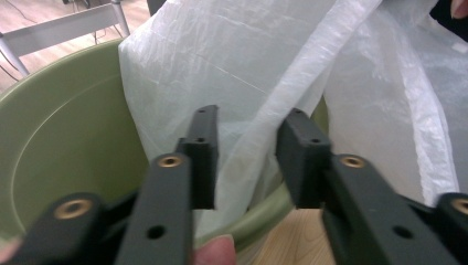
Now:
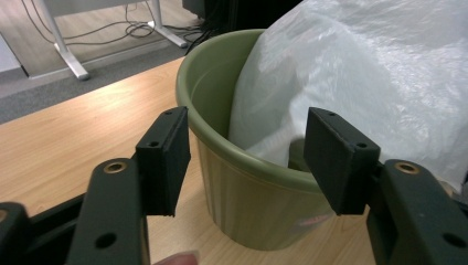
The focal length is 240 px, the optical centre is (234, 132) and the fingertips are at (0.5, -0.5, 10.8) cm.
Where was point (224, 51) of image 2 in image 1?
[88, 71]
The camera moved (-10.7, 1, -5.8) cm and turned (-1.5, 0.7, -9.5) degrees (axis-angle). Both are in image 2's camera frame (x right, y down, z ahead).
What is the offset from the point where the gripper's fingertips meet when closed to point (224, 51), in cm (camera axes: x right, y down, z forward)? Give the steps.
Match in image 1: (88, 71)
Lens distortion: small
With the camera's turn undone = (88, 71) rotated by (1.5, -0.7, 9.5) degrees = (96, 40)
Shift in x = 96 - 224 = -128 px
Pixels from centre = 96 - 234 = -138 px
Depth = (focal length * move right - pixels from centre * move ahead) / shift = (240 * (-10.7) - (-138) * (-5.8)) / (-128) = (-2568 - 800.4) / (-128) = -3368.4 / (-128) = 26.3 cm
Right of the camera = (x - centre x) * depth / focal length = (224 - 234) * 26.3 / 240 = -1.1 cm
Down from the camera = (y - centre y) * depth / focal length = (51 - 132) * 26.3 / 240 = -8.9 cm
From the fingertips = (right, down, depth) - fingertips = (-1.1, -8.9, 26.3) - (0.5, -0.5, 10.8) = (-1.6, -8.4, 15.5) cm
If I closed now, would that point be between the fingertips? no
